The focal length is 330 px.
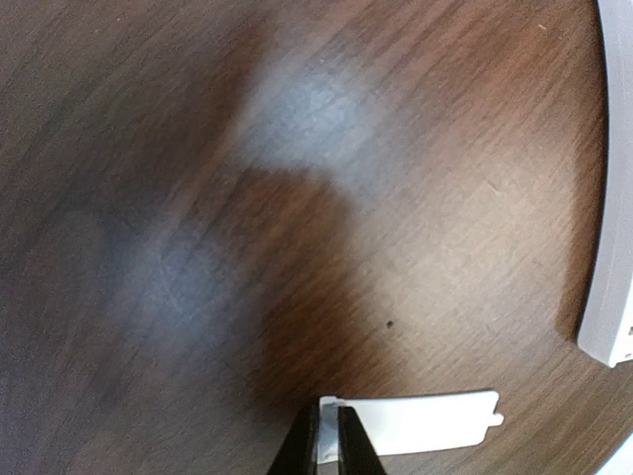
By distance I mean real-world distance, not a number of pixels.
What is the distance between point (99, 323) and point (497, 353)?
0.127 meters

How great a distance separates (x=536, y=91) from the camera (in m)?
0.081

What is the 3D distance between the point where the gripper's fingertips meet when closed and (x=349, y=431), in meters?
0.018

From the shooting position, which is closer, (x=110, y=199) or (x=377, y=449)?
(x=110, y=199)

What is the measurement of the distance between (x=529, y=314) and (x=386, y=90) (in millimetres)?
82

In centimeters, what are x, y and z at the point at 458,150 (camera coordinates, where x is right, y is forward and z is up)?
(3.6, 8.3, 2.6)

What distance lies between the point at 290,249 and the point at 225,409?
2.16 inches

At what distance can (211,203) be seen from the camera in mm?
81

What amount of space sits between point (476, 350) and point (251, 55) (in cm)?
10.7

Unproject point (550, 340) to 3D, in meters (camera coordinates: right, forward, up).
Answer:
(0.080, 0.097, -0.033)

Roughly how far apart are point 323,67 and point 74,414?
14.4 cm

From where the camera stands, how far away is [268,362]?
9.0 centimetres

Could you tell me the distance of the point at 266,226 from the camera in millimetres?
83

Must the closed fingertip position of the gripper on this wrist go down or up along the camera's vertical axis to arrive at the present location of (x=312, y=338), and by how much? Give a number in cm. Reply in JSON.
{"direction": "up", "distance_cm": 2.8}

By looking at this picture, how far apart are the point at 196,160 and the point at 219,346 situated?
51 millimetres

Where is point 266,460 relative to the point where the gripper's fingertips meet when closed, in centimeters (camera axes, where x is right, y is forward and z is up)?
(-2.1, 0.4, -2.0)

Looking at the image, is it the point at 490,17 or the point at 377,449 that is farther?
the point at 377,449

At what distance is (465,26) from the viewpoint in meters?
0.076

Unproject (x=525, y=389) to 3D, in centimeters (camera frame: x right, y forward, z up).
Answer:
(7.4, 10.0, -5.2)

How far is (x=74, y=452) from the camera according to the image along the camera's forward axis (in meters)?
0.094

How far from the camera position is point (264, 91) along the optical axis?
3.02 inches

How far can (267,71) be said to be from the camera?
7.6 cm

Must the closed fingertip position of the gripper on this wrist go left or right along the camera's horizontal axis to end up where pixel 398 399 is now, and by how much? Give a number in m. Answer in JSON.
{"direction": "right", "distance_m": 0.022}

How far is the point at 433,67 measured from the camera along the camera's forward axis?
78 millimetres
